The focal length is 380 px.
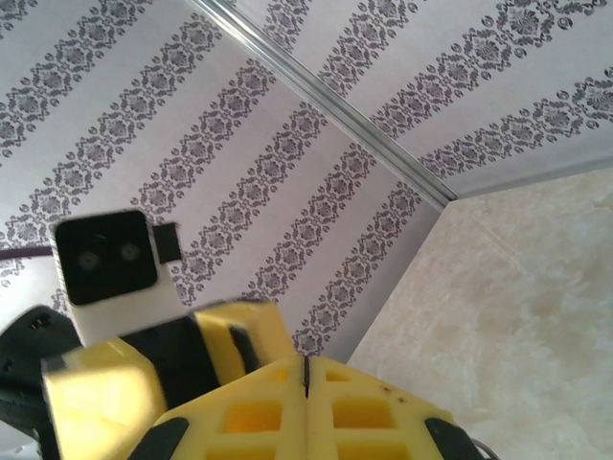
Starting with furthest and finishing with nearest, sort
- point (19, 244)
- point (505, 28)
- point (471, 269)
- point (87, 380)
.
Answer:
point (19, 244)
point (471, 269)
point (505, 28)
point (87, 380)

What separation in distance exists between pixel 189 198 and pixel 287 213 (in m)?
0.194

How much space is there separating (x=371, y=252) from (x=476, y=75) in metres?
0.397

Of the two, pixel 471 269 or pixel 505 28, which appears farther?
pixel 471 269

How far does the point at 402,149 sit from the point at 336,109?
16.2 cm

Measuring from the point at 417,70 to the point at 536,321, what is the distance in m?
0.399

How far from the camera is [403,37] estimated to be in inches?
21.46

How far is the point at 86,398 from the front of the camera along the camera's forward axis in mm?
106

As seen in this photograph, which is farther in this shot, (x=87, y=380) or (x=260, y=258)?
(x=260, y=258)

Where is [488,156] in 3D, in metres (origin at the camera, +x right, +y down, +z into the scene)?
(0.314, -0.134, 0.649)

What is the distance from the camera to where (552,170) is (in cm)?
57.7

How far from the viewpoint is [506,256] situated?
20.58 inches

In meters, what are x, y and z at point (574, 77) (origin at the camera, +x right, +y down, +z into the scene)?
(0.314, -0.184, 0.438)

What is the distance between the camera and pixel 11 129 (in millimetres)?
657

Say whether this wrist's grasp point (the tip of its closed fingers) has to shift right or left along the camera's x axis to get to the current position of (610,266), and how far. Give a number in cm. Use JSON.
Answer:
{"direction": "right", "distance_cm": 30.6}

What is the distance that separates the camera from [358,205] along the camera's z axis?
0.802 m

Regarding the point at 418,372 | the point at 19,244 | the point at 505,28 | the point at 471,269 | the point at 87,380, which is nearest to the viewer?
the point at 87,380

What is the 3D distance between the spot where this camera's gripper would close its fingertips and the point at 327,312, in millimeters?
692

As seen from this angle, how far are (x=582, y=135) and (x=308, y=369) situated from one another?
0.577 meters

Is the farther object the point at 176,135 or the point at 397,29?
the point at 176,135

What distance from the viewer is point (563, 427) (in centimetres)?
31.8

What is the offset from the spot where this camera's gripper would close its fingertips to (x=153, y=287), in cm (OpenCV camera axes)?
(-7.9, -0.8, 9.9)

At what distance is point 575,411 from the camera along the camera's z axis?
1.042 ft

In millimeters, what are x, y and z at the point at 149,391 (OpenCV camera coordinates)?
(-43, 43, 102)

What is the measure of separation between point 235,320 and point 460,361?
0.421m

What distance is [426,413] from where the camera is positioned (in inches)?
2.54

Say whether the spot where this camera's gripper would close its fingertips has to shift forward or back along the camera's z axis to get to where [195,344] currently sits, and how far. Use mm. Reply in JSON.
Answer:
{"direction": "forward", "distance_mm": 92}
